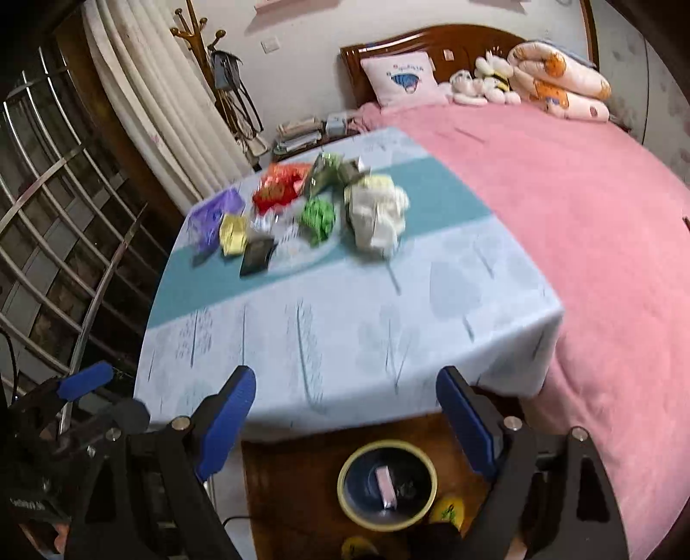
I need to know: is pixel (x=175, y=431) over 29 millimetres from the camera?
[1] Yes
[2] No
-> 1
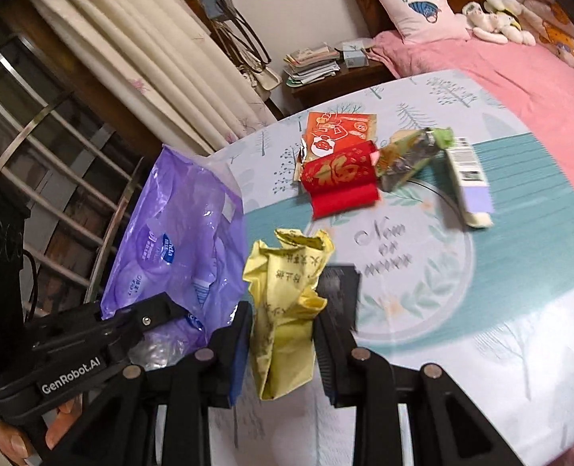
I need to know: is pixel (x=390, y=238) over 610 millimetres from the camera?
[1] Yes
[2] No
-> 2
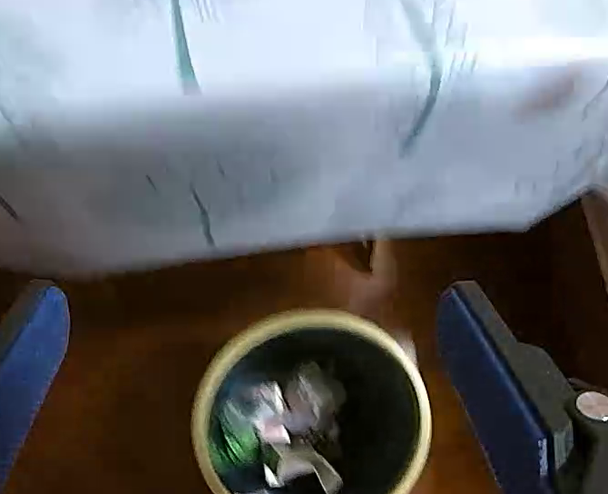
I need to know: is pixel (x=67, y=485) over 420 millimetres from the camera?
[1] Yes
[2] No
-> 1
